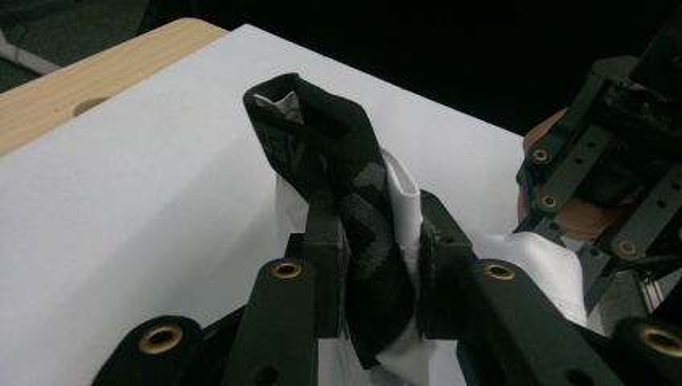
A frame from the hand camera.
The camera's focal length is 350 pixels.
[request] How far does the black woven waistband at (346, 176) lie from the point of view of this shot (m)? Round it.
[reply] Approx. 0.09 m
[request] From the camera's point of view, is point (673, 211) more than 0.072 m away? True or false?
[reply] True
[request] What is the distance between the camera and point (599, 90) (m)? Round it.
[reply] Approx. 0.16 m
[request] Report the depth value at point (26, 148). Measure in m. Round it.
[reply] Approx. 0.29 m
